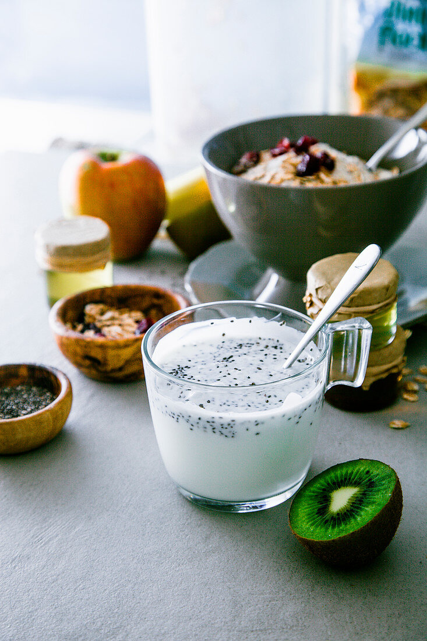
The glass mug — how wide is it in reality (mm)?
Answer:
Best guess: 101 millimeters.
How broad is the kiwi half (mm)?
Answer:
The kiwi half: about 53 millimeters.
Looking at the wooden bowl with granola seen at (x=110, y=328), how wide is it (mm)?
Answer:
I'd put it at 80 millimeters.
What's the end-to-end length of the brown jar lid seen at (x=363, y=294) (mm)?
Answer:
around 49 millimeters
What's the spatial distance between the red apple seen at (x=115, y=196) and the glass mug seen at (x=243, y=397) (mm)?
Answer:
approx 308 millimeters
